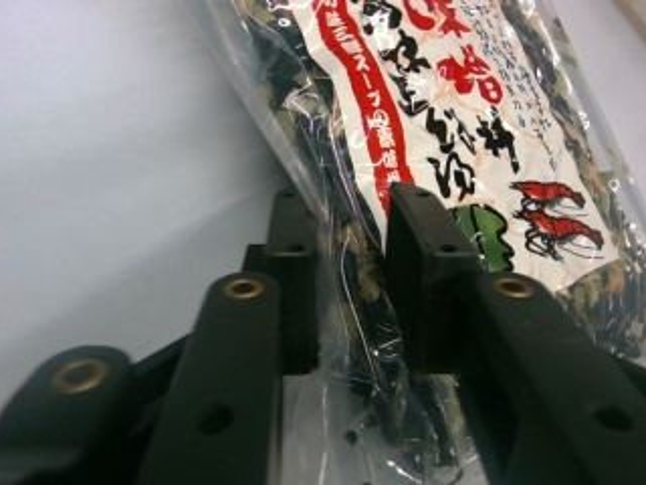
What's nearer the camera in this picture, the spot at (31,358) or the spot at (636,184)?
the spot at (31,358)

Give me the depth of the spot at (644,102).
about 24.9cm

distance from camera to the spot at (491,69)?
about 12.0cm

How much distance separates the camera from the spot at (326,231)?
about 9.6cm

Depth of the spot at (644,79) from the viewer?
about 26.2cm

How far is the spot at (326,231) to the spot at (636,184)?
about 19.1cm

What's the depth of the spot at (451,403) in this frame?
about 9.2cm

